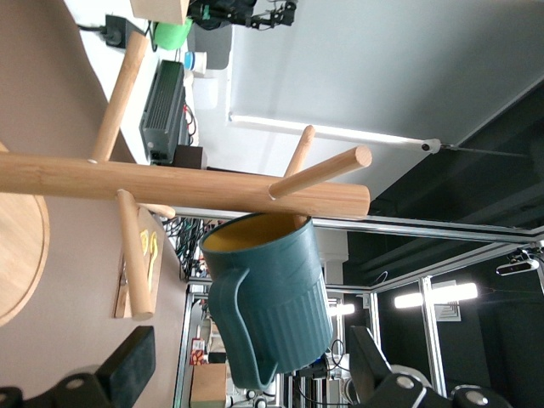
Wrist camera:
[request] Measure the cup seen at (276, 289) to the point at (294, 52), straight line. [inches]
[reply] 104.4 in
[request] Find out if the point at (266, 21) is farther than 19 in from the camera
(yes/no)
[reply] Yes
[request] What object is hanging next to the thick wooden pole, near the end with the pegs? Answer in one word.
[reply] Mug
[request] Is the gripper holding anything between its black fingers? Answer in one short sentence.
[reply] No, the gripper's fingers are open and not holding anything.
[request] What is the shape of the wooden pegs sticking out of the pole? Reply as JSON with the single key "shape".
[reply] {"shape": "cylindrical"}
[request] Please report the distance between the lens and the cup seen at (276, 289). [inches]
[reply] 8.2 in
